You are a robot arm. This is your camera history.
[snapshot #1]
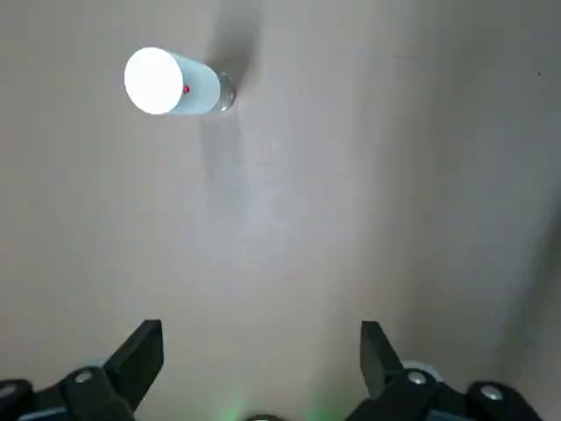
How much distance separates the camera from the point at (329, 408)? Approx. 61.6 centimetres
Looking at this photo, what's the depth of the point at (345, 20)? Approx. 43.7 centimetres
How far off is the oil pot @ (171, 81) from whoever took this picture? Approx. 31.7 centimetres
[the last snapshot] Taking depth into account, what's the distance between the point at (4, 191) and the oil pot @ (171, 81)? Approx. 46.7 centimetres
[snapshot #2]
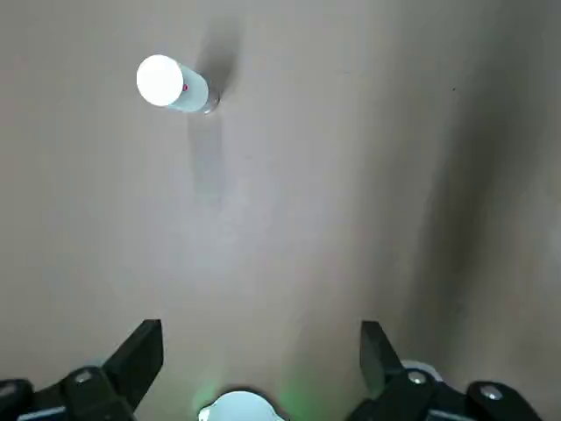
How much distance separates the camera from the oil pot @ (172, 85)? Approx. 41.7 centimetres
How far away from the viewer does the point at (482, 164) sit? Approx. 58.2 centimetres
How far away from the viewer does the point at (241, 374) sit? Approx. 70.6 centimetres
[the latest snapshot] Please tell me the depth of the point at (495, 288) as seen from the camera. Approx. 62.9 centimetres
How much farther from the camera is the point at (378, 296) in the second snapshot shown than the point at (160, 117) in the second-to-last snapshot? 14.0 centimetres
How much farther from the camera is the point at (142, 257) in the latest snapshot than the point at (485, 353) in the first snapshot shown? 12.1 centimetres
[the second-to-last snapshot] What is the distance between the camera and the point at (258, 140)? Approx. 49.8 centimetres
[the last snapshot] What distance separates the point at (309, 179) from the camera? Approx. 60.8 centimetres
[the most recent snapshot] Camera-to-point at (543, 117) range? Approx. 55.9 centimetres
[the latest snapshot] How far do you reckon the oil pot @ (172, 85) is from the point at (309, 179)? Approx. 28.2 centimetres
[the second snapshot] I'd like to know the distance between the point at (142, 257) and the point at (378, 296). Approx. 46.2 centimetres
